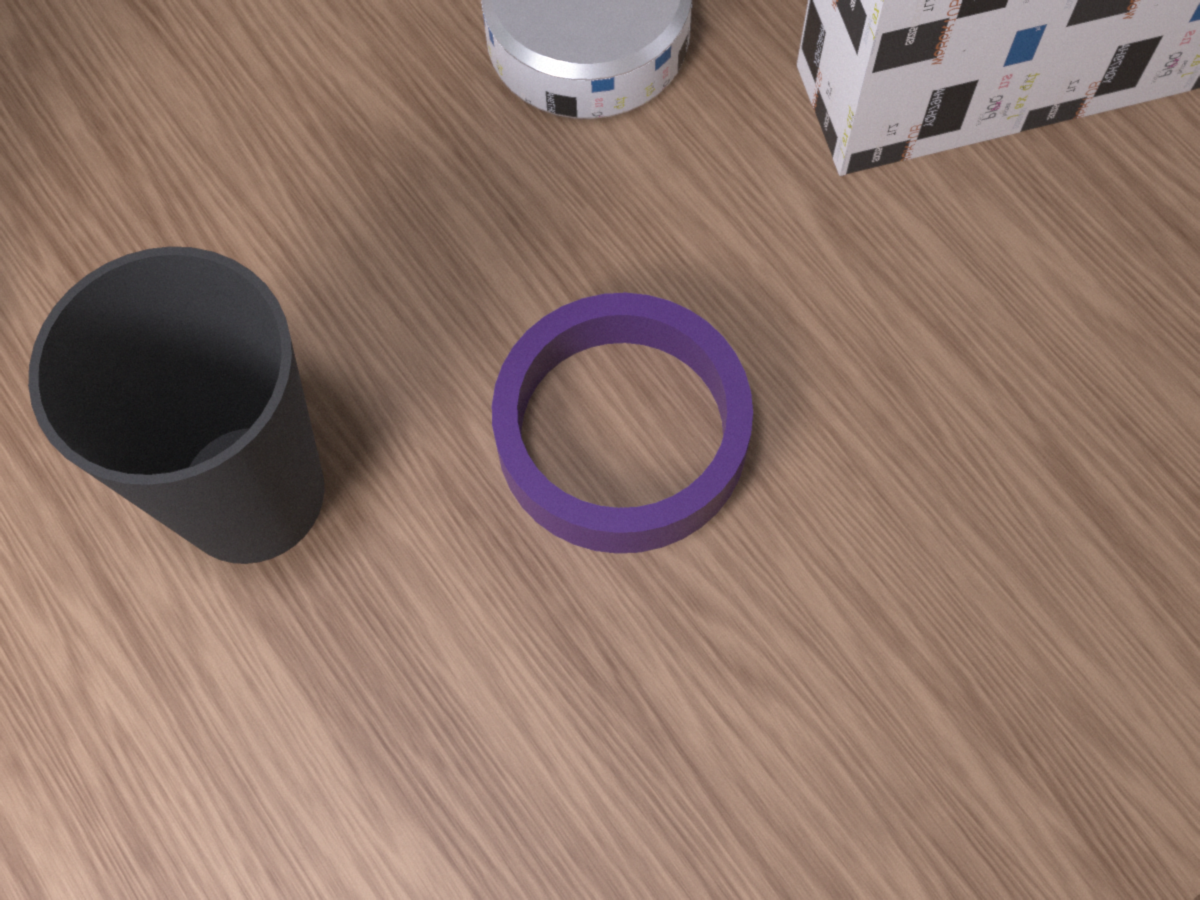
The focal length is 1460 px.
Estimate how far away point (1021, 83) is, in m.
0.563
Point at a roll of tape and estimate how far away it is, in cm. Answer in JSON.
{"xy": [616, 328], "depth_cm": 55.3}
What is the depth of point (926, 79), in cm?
54.2
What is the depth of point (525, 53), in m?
0.576
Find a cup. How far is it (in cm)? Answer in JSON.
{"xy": [182, 398], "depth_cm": 51.9}
